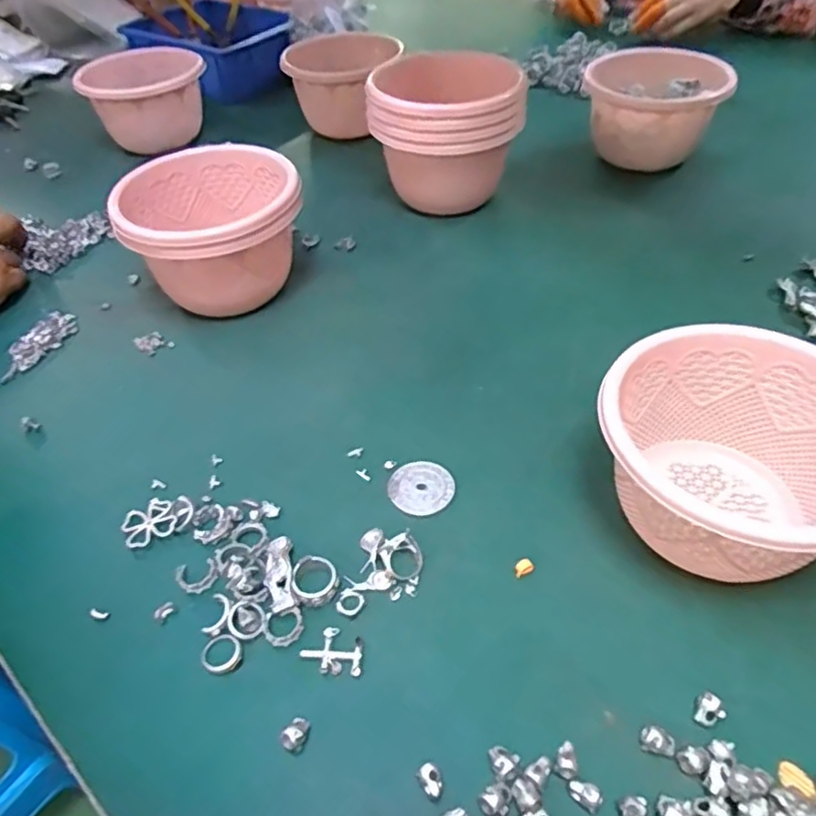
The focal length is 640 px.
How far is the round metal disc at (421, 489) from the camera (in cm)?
42.6
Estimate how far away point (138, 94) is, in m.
0.75
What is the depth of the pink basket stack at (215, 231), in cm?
55.7
